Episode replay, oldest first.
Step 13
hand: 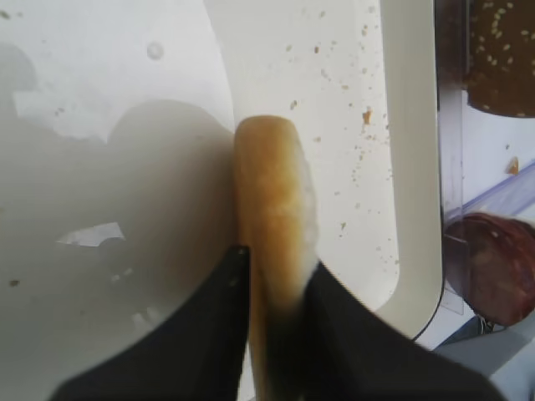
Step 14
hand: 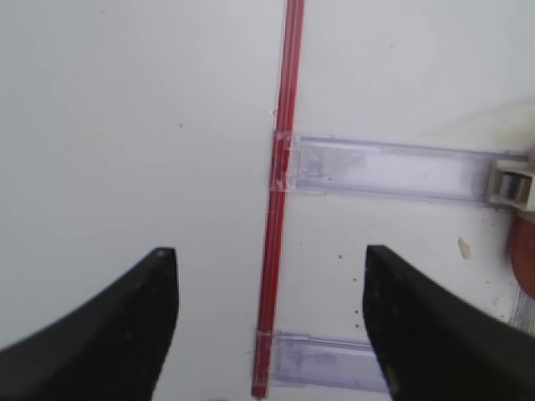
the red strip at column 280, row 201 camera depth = 10 in
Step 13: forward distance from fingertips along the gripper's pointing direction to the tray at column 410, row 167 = 4 in
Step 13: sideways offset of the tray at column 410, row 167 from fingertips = 3 in to the right
